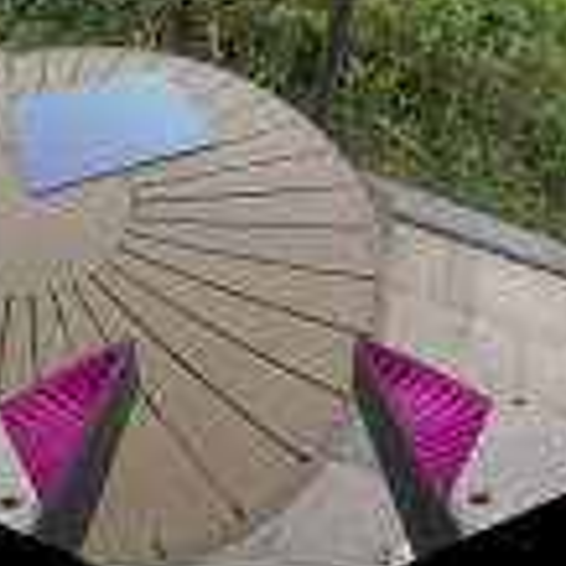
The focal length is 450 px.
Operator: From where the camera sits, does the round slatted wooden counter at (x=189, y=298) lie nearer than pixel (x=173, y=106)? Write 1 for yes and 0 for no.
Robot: 1
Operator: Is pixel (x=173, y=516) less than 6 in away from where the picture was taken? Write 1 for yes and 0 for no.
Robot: 0
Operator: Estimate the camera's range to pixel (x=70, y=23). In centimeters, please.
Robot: Depth: 184.2 cm.
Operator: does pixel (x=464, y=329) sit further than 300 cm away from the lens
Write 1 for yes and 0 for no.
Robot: 0
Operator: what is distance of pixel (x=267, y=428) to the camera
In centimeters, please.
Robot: Approximately 37.7 cm.
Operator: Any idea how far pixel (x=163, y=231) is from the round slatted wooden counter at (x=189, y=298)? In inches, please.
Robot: Straight line: 3.6 in.
